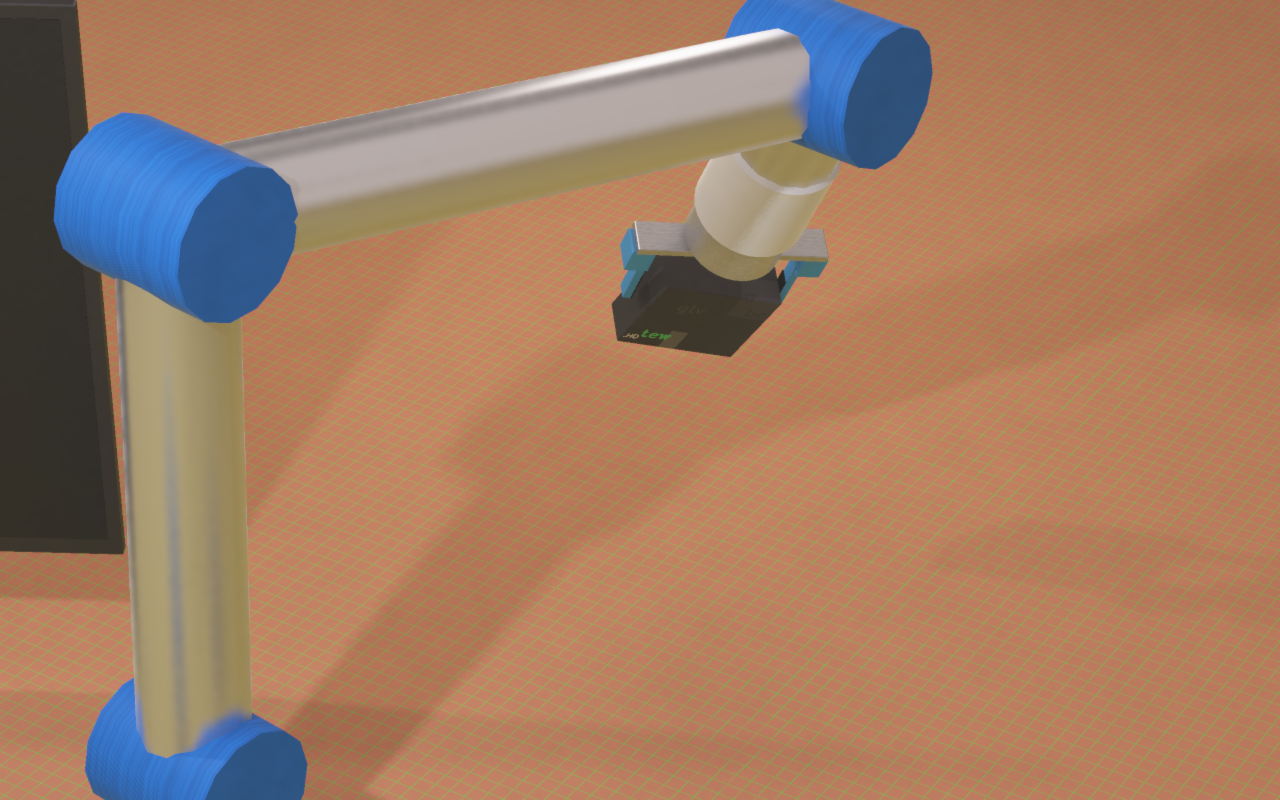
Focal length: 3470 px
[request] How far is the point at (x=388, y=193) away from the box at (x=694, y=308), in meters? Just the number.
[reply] 0.41
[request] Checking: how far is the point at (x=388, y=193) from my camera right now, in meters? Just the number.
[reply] 1.86
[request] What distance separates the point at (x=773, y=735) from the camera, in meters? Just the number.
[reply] 2.19
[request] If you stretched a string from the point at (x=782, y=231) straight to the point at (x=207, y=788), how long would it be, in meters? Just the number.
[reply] 0.49
